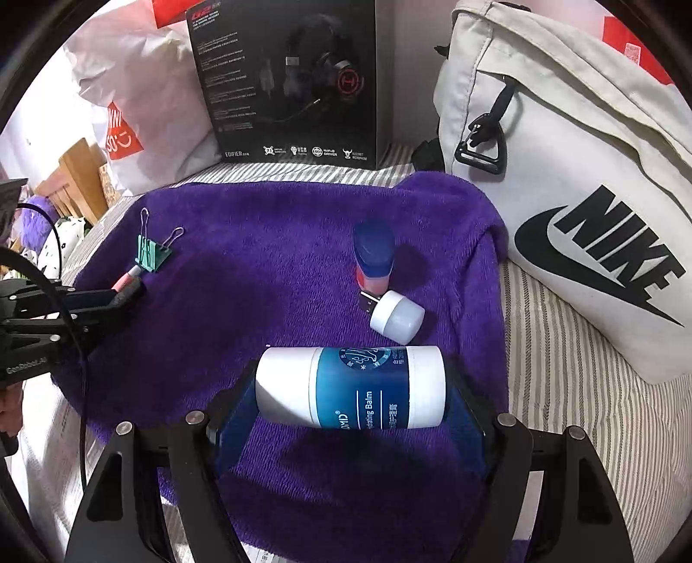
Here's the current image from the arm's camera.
Which would the camera see as farther away: pixel x=348, y=132 or pixel x=338, y=314?
Answer:
Pixel x=348, y=132
Between pixel x=555, y=442 and pixel x=258, y=339, which is nearer the lens?
Answer:
Pixel x=555, y=442
Please report the distance between the lens and pixel x=339, y=344. In centimetres, please.
Answer:
14.4 centimetres
Pixel x=323, y=248 — depth, in centimetres?
Answer:
18.4 centimetres
Estimate depth: pixel x=464, y=378. In centimetres, please.
Answer:
9.5 centimetres
So how far is pixel x=348, y=132 from pixel x=338, y=314, in centimetres?
Answer:
18.9 centimetres
Taking depth into account, what's the distance between pixel x=323, y=248 and pixel x=339, y=344, in centimetres?
Answer:
7.3 centimetres
